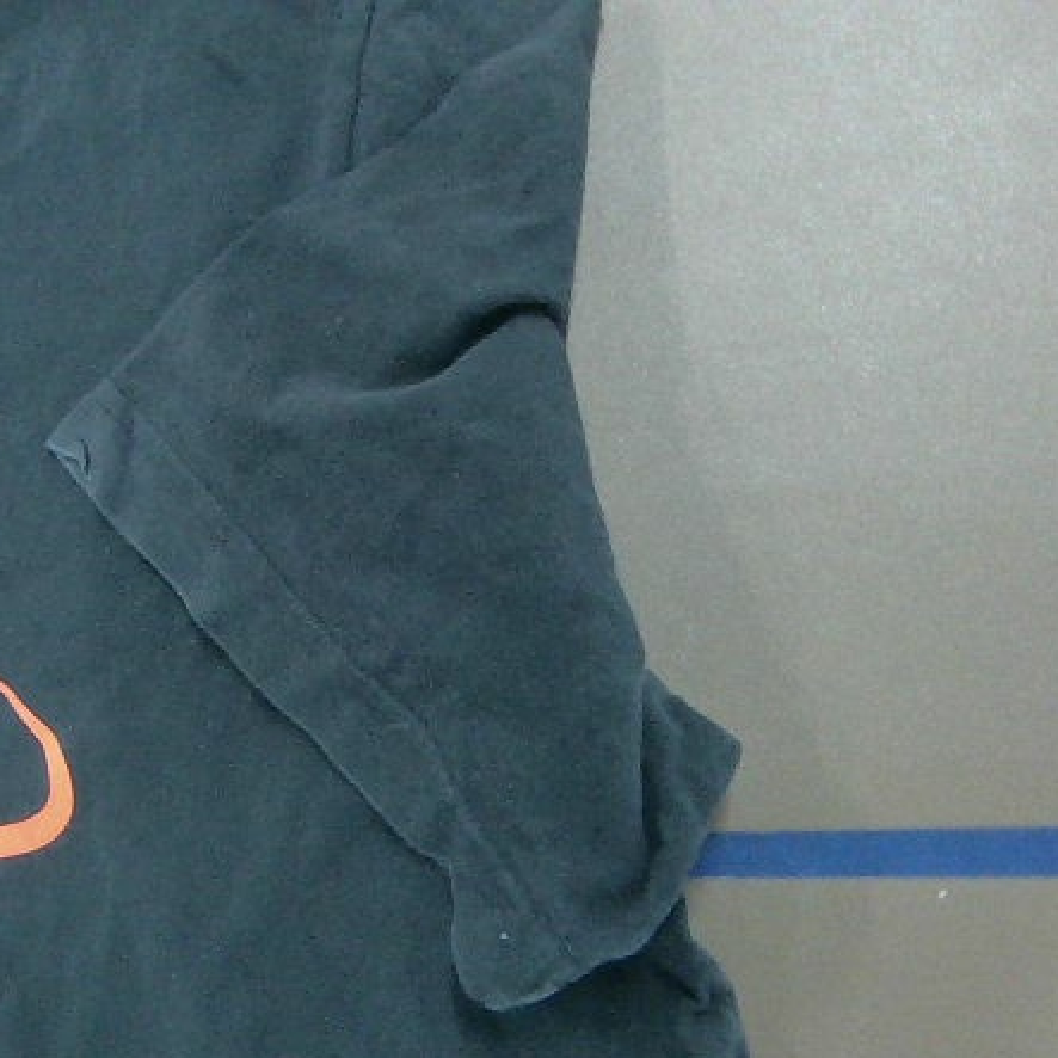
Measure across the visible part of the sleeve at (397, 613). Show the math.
True size ≈ 19.3 cm
Edge pixels: (316, 186), (469, 993)
Size in pixels = √((469 − 316)² + (993 − 186)²) = 821 px
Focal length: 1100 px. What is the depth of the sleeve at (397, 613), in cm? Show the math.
Depth = focal length × true size / size in pixels = 1100 × 19.3 / 821 = 25.9 cm
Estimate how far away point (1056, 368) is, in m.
0.236
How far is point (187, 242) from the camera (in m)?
0.297
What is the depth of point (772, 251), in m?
0.256
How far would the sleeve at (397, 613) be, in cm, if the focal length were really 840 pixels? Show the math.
Depth = focal length × true size / size in pixels = 840 × 19.3 / 821 = 19.7 cm
